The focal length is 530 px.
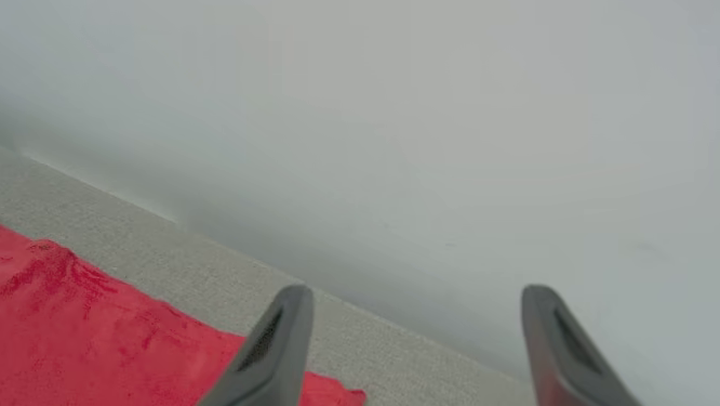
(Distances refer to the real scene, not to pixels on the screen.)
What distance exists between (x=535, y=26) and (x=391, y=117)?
0.477 ft

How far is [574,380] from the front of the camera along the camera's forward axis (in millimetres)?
77

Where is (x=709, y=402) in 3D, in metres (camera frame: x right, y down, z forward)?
(0.354, 0.199, 0.483)

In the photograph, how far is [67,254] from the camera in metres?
0.417

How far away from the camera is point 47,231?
0.441 metres

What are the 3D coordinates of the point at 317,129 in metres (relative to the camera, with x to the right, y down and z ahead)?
(-0.041, -0.070, 0.533)

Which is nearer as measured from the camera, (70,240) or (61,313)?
(61,313)

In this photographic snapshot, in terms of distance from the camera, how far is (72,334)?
14.06 inches

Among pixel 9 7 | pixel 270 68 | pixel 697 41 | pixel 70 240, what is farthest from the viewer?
pixel 9 7

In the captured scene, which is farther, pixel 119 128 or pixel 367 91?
pixel 119 128

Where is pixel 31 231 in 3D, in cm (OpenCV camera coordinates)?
(-25.8, 2.3, 43.6)

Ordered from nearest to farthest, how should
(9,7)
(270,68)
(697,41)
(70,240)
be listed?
(697,41) → (70,240) → (270,68) → (9,7)

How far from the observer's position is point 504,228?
1.620 ft

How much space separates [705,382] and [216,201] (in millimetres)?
564

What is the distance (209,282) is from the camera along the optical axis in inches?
16.81

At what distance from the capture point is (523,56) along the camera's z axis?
0.416 m

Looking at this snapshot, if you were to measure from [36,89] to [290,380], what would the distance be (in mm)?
722

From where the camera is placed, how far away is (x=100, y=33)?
593 millimetres

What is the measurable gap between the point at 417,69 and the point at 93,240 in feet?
0.983

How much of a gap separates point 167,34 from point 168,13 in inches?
0.79

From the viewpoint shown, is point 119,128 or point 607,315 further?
point 119,128

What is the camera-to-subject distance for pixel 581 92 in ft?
1.341

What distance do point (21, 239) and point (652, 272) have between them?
0.521m
